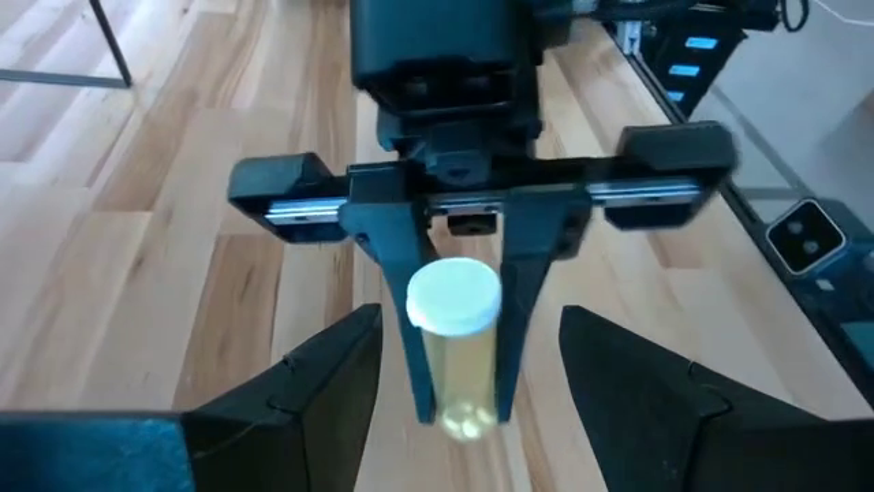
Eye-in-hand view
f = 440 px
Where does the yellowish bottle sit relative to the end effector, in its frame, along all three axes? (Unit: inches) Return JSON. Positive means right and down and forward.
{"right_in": -0.2, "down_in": -0.1, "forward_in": 0.7}

